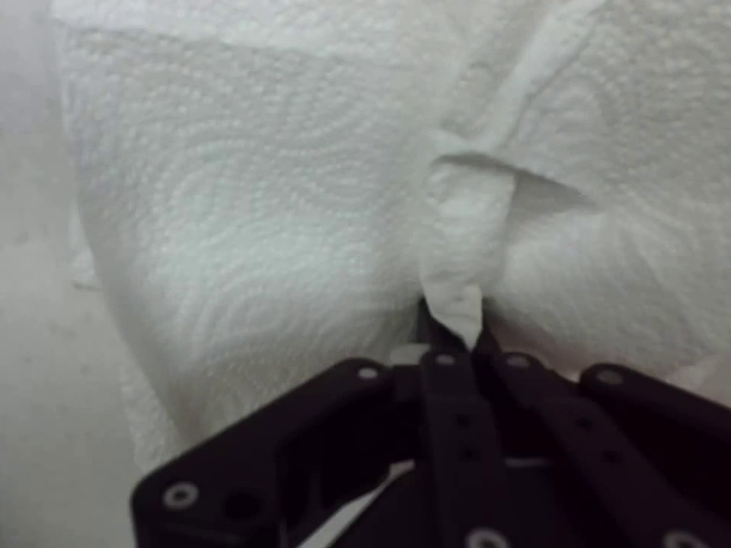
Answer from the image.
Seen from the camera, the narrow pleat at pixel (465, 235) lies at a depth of 14.5 centimeters.
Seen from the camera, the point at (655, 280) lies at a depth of 14.4 centimeters.
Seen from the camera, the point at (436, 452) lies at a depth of 9.0 centimeters.
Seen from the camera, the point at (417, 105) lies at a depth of 13.6 centimeters.
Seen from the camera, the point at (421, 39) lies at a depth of 13.2 centimeters.
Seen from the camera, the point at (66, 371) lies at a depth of 19.5 centimeters.
